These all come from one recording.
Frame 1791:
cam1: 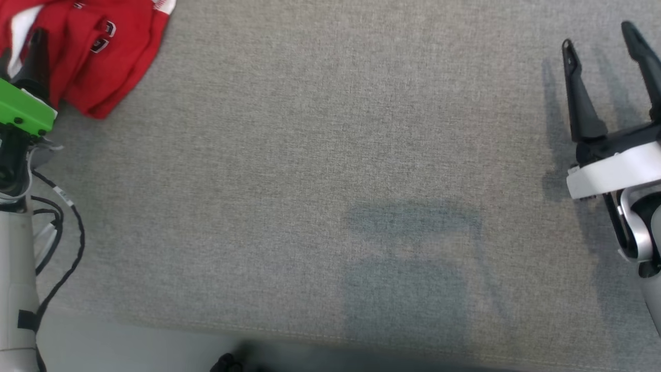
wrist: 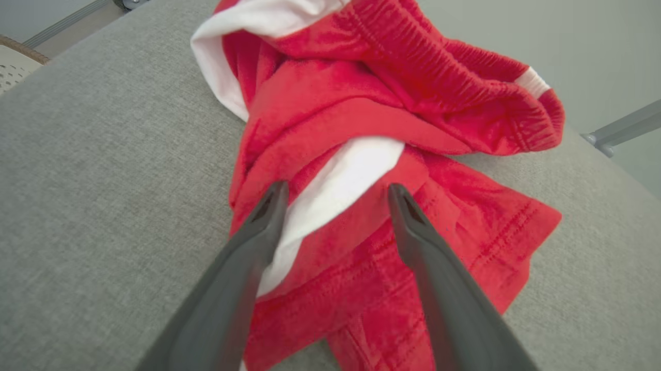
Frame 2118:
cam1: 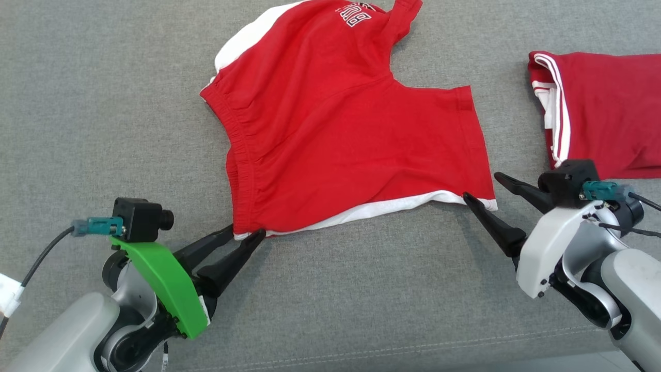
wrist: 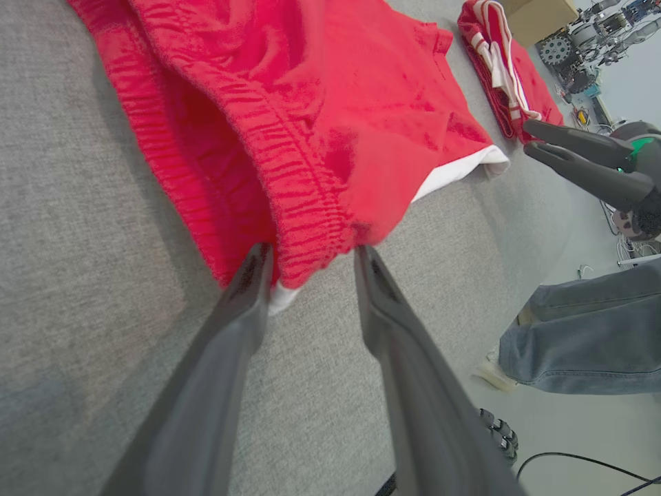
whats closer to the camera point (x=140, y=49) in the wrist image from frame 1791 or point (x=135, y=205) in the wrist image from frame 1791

point (x=135, y=205) in the wrist image from frame 1791

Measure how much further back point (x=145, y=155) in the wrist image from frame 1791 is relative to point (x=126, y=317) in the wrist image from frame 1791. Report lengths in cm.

2.6

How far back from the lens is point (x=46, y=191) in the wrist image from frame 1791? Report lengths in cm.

9.4

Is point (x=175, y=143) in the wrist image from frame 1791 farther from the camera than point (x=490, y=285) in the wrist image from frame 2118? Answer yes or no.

no

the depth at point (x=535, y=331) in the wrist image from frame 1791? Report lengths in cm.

12.4

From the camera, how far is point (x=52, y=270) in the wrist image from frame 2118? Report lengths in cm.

9.2

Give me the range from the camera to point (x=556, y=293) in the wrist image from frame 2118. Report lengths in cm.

92.7

